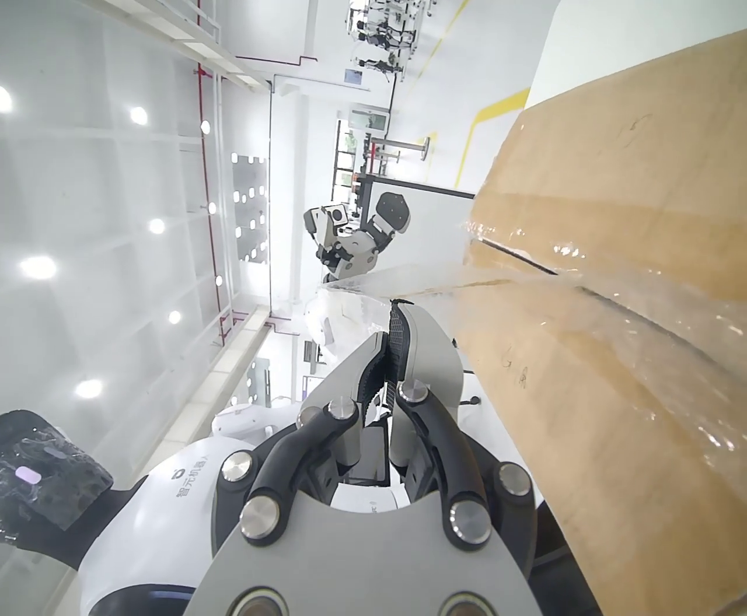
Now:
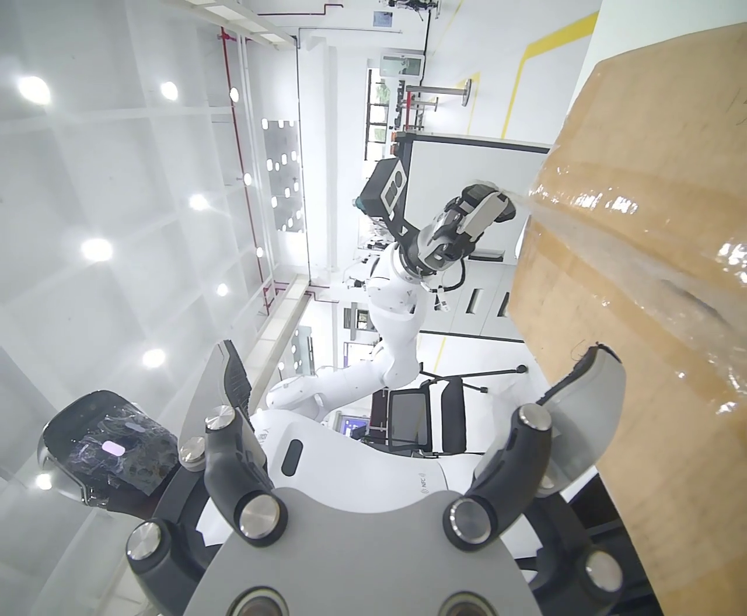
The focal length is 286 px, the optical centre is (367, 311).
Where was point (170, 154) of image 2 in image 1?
[131, 177]
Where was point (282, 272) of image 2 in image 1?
[242, 302]
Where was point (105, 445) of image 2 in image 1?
[19, 471]
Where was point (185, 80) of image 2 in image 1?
[156, 107]
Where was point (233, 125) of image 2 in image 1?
[202, 155]
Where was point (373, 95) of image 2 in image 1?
[342, 143]
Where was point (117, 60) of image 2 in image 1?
[88, 81]
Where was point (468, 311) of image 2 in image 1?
hidden
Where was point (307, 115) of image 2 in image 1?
[277, 154]
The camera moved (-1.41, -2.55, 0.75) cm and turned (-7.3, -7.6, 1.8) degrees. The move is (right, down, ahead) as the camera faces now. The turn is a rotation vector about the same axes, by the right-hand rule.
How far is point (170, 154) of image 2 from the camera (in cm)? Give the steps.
Same point in image 1: (131, 177)
Lens distortion: too large to triangulate
Depth by eye ≈ 337.4 cm
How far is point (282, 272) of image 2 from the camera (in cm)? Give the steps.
Same point in image 1: (242, 302)
Lens distortion: small
With the camera's turn undone = (242, 302) rotated by (7.3, 7.6, -1.8) degrees = (283, 270)
Parallax in y = 270 − 272 = -2 px, too small to triangulate
Depth by eye ≈ 619.3 cm
